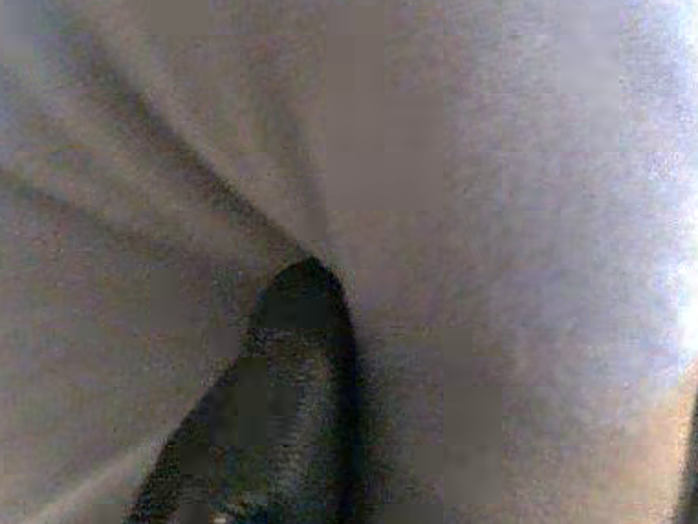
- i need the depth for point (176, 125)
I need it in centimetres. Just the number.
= 8.7
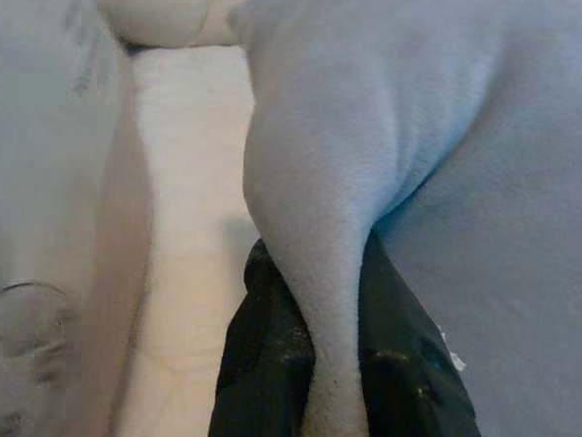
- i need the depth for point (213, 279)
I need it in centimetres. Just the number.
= 35.1
